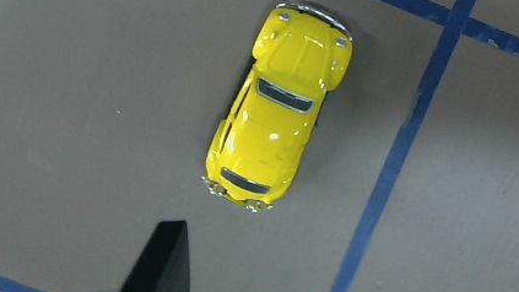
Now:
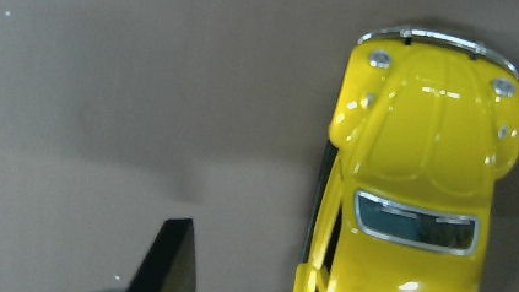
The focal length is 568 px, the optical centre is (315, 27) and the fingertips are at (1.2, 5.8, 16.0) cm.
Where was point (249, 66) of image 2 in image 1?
[217, 8]
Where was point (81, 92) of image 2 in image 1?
[123, 4]
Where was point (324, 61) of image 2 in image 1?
[257, 12]
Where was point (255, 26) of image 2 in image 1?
out of view
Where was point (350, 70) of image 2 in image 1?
[269, 19]
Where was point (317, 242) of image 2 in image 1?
[235, 103]
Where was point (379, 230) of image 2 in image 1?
[267, 95]
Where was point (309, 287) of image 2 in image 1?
[225, 127]
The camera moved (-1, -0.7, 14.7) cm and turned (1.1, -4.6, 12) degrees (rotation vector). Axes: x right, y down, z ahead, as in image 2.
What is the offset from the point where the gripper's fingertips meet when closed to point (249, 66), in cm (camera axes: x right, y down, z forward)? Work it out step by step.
In image 1: (217, 8)
Lens distortion: small
Corrected for the turn = (217, 8) rotated by (-1.1, 4.6, -12) degrees = (262, 35)
Parallax in y = 35 - 66 = -31 px
Pixels from centre = 35 - 27 = 8 px
Depth = (focal length · move down - pixels from centre · move ahead) / parallax = (568 · (-0.7) - 8 · 14.7) / (-31) = (-397.6 - 117.6) / (-31) = -515.2 / (-31) = 16.6 cm
Right of the camera = (x - centre x) · depth / focal length = (249 - 315) · 16.6 / 568 = -1.9 cm
Down from the camera = (y - centre y) · depth / focal length = (66 - 27) · 16.6 / 568 = 1.1 cm
From the fingertips = (right, down, depth) - fingertips = (-1.9, 1.1, 16.6) - (1.2, 5.8, 16.0) = (-3.1, -4.7, 0.6) cm
Would the fingertips close on that exact spot? no
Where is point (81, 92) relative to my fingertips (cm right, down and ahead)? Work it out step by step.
In image 1: (123, 4)
Lens distortion: small
Corrected for the turn = (123, 4) rotated by (-1.1, 4.6, -12) degrees = (173, 50)
Parallax in x = 173 - 81 = 92 px
Pixels from centre = 173 - 315 = -142 px
Depth = (focal length · move right - pixels from centre · move ahead) / parallax = (568 · (-1) - (-142) · 14.7) / 92 = (-568 - (-2087.4)) / 92 = 1519.4 / 92 = 16.5 cm
Right of the camera = (x - centre x) · depth / focal length = (81 - 315) · 16.5 / 568 = -6.8 cm
Down from the camera = (y - centre y) · depth / focal length = (92 - 27) · 16.5 / 568 = 1.9 cm
From the fingertips = (right, down, depth) - fingertips = (-6.8, 1.9, 16.5) - (1.2, 5.8, 16.0) = (-8.0, -3.9, 0.5) cm
Would the fingertips close on that exact spot? no
